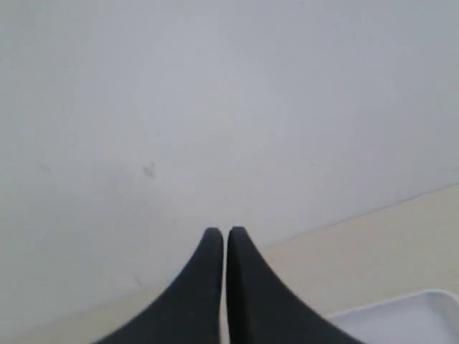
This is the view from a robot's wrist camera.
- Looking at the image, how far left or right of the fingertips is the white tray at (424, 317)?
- Measured sideways from the fingers, the position of the white tray is 223 millimeters to the right.
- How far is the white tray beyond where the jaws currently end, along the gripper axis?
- Projected onto the approach axis, the distance from the fingertips to the white tray comes to 208 millimeters.
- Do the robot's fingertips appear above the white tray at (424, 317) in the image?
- Yes.
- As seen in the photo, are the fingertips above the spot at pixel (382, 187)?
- No.
